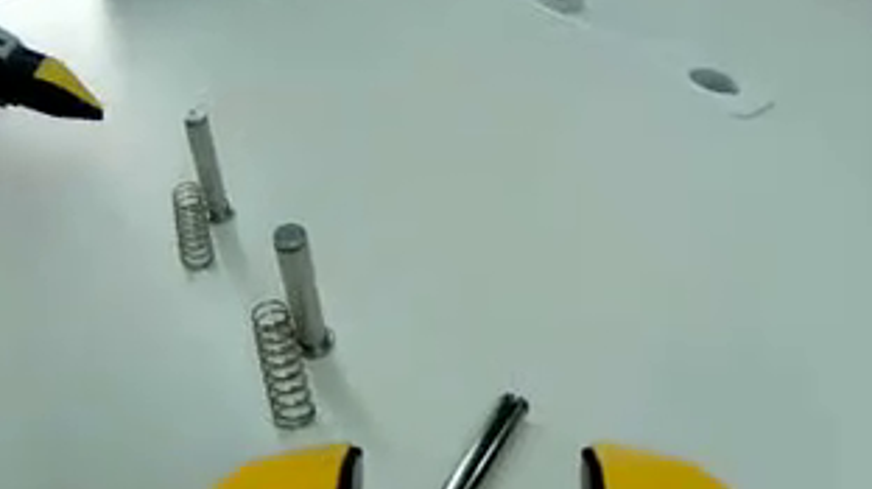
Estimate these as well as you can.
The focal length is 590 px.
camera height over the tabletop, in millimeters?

186 mm.

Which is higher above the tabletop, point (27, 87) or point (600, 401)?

Point (27, 87).

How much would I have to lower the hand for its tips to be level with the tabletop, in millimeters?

62 mm.

